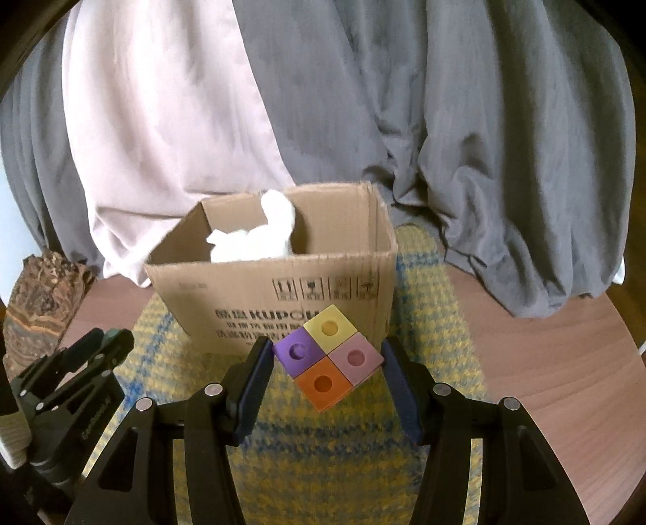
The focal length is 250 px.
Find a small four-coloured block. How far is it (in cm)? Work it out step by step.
Position in the image: (326, 356)
Edge pixels: (295, 381), (357, 331)
Span in the image = √((357 - 295)² + (381 - 331)²) = 80 px
Physical span ≈ 3.7 cm
Distance from the camera = focal length · physical span / span in the image = 250 · 3.7 / 80 = 11.6 cm
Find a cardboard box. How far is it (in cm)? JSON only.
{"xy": [344, 245], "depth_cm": 33.7}
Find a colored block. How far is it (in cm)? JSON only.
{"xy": [324, 385], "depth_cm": 10.4}
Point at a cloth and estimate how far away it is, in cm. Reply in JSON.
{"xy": [346, 463], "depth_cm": 18.3}
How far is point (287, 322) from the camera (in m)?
0.23
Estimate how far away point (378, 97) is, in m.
0.29
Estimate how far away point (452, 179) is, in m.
0.32
